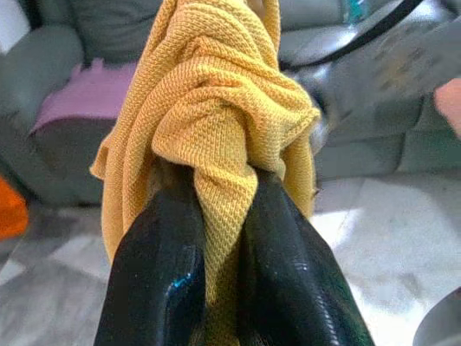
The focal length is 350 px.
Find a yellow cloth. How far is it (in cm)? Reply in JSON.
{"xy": [211, 106], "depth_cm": 7.6}
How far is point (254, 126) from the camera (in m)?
0.076
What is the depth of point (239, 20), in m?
0.086
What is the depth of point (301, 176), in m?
0.101
